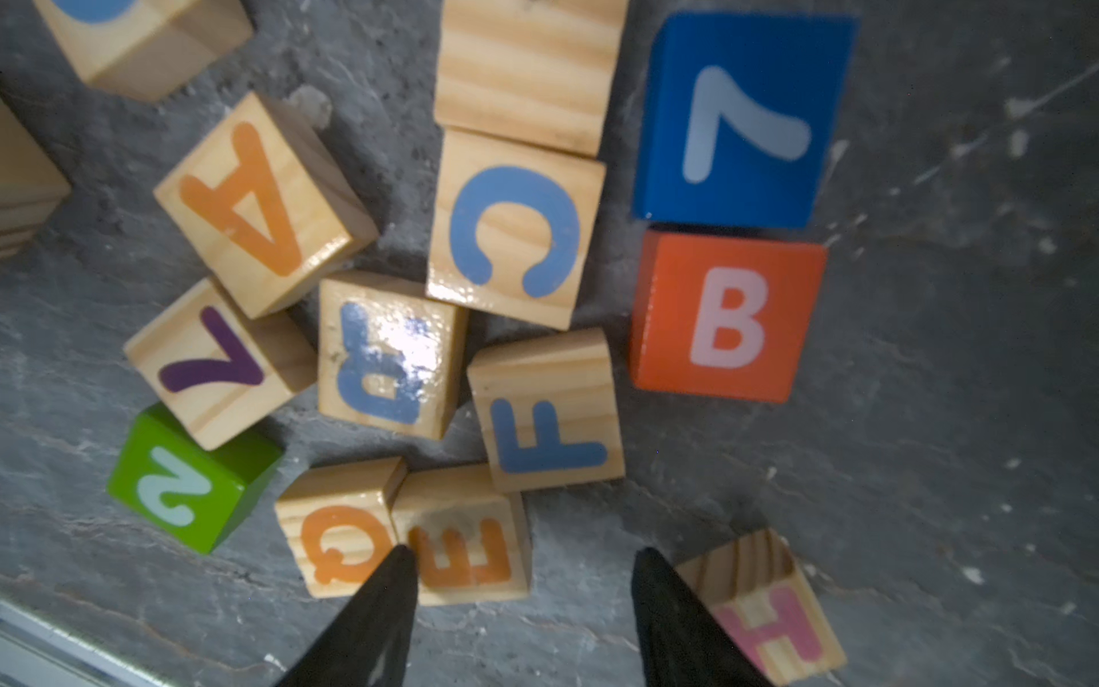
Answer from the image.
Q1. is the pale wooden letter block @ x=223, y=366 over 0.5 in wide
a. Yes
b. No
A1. a

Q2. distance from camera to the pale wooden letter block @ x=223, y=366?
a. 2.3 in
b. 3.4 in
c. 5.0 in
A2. b

